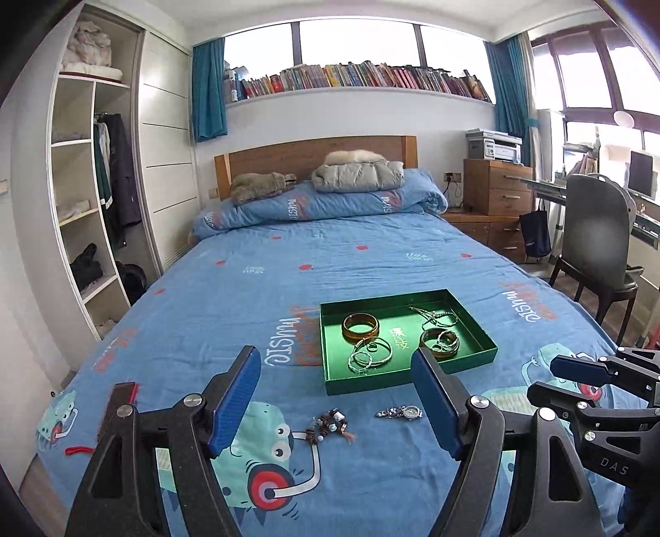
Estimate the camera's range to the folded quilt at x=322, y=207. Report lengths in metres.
Around 1.396 m
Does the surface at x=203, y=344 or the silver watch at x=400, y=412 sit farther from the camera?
The surface at x=203, y=344
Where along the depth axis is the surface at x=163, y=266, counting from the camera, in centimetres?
Around 134.3 cm
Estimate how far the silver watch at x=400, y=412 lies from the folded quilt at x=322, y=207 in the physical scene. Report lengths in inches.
Around 49.1 in
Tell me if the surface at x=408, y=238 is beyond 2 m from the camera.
No
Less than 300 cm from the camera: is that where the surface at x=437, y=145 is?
Yes
